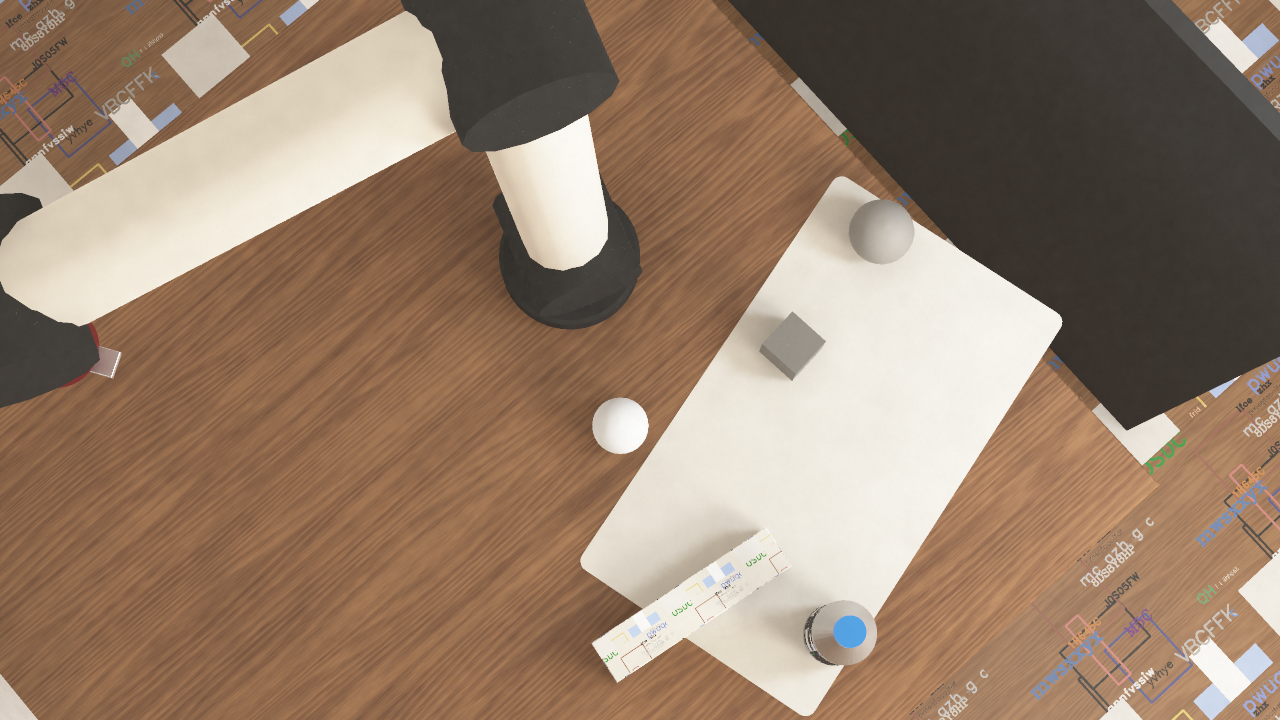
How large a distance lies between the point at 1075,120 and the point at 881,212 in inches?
15.79

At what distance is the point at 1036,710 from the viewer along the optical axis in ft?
9.239

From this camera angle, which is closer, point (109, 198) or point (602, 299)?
point (109, 198)

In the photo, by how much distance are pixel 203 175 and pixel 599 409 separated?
72.8 centimetres

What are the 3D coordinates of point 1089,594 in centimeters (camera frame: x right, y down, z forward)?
(66.8, 34.9, 284.4)

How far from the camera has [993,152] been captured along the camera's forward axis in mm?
2503

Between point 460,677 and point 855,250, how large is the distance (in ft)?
1.931

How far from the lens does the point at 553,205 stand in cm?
156.1

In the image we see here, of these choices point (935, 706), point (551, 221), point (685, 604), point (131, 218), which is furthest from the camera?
point (935, 706)

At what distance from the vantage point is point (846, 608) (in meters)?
1.812

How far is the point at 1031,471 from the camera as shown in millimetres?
1953

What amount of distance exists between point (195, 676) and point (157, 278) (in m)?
0.727

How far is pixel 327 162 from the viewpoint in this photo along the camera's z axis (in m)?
1.248

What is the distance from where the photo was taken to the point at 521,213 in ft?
5.286

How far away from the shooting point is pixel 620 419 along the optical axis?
1.902 meters

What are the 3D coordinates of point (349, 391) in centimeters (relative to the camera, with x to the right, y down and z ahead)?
(-29.8, 3.2, 196.1)

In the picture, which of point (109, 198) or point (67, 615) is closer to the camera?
point (109, 198)
